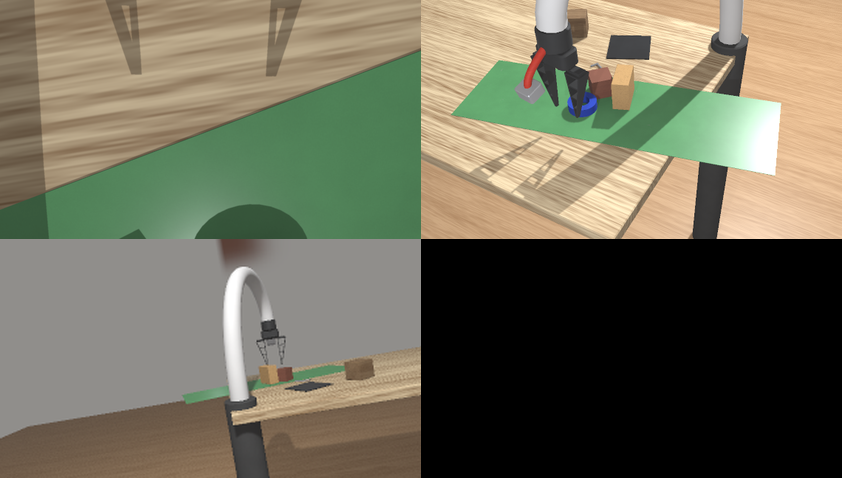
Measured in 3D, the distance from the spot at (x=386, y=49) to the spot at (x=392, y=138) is 4.2 cm.
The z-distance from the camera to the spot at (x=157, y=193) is 15.0 cm.
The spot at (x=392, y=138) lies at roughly 14.3 cm from the camera.
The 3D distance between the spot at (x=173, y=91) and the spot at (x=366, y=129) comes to 9.2 cm.
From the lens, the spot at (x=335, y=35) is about 13.1 cm away.
